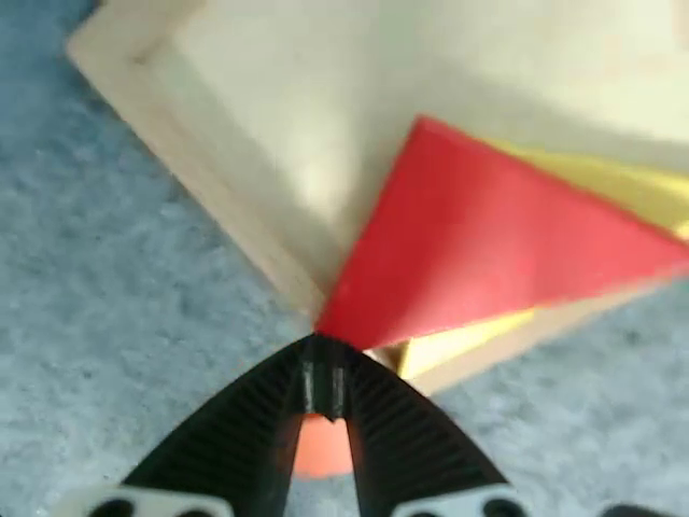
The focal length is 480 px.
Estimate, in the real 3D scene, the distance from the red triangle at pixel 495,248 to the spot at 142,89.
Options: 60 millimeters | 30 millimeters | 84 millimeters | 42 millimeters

84 millimeters

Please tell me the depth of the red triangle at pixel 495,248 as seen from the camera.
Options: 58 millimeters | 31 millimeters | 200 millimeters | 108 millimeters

108 millimeters

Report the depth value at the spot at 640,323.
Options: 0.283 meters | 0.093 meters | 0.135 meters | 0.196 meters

0.135 meters

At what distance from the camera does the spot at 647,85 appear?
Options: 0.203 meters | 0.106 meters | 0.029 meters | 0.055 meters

0.106 meters

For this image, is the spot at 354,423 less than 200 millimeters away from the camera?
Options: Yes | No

Yes

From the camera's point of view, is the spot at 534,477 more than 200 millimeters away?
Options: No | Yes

No

